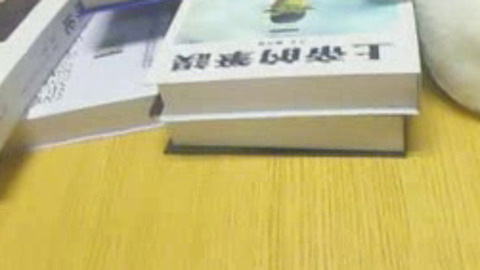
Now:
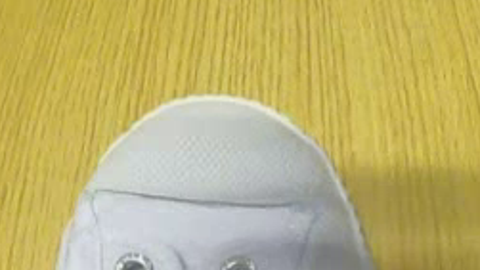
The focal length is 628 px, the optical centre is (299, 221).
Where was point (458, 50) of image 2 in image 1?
out of view
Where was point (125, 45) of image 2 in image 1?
out of view
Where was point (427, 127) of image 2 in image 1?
out of view
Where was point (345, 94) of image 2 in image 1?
out of view
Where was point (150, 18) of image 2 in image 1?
out of view
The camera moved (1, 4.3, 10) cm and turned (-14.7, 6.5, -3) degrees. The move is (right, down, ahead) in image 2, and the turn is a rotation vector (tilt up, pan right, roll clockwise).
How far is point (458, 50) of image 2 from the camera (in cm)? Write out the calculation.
Match in image 1: out of view, so can't triangulate
Depth ≈ 24.1 cm
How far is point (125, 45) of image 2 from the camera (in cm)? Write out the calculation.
Match in image 1: out of view, so can't triangulate
Depth ≈ 24.9 cm
